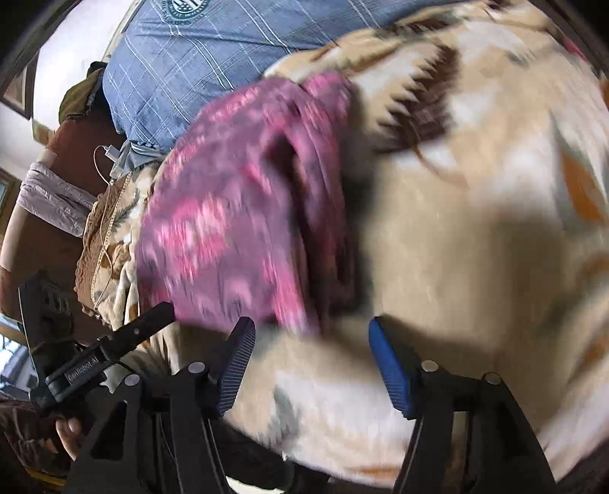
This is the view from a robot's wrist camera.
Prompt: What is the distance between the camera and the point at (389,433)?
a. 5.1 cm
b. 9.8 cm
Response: b

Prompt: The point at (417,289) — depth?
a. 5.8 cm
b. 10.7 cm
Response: b

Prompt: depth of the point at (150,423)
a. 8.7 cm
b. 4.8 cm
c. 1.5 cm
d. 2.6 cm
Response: b

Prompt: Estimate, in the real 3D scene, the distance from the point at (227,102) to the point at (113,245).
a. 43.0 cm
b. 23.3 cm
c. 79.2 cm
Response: a

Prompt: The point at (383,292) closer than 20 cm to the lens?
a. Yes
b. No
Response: a

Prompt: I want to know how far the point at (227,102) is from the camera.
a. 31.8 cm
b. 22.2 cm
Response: b

